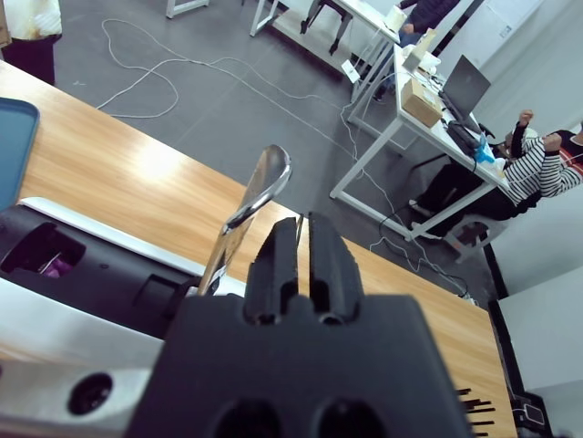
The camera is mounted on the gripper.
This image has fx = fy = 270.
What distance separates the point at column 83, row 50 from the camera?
The depth is 160.2 centimetres.
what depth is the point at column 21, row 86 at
I'd estimate 45.4 centimetres.
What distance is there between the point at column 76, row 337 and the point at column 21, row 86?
About 56.9 centimetres, straight-line.
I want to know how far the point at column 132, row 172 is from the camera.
47.4 centimetres from the camera.
